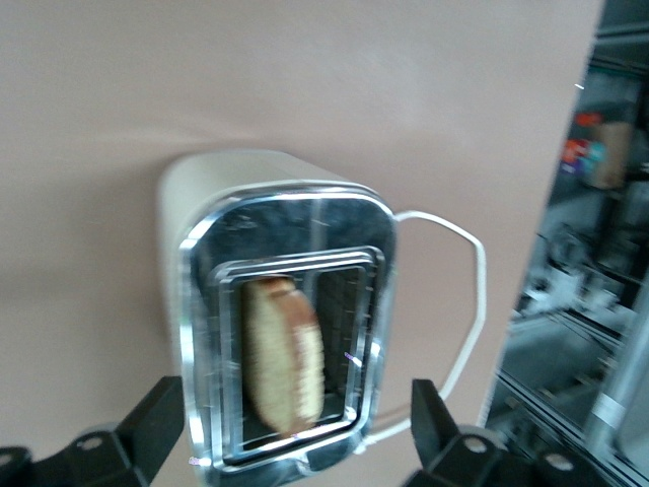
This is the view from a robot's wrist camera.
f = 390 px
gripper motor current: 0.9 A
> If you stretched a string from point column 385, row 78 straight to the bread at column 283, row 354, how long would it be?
The distance is about 0.326 meters.
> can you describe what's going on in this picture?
a white toaster with a shiny metal top sits on a plain pale surface, with a slice of bread in it and a white cord trailing off to the side. two black gripper fingers poke in at the bottom of the view. off to the right, past the edge of the surface, there's a blurry, cluttered background.
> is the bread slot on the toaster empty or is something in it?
it's not empty, there's a slice of bread in it.
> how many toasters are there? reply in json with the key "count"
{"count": 1}
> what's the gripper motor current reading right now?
the gripper motor current is 0.9 A.
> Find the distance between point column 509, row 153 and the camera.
It's about 0.542 meters away.
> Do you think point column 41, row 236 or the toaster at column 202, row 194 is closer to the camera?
The toaster at column 202, row 194 is closest.
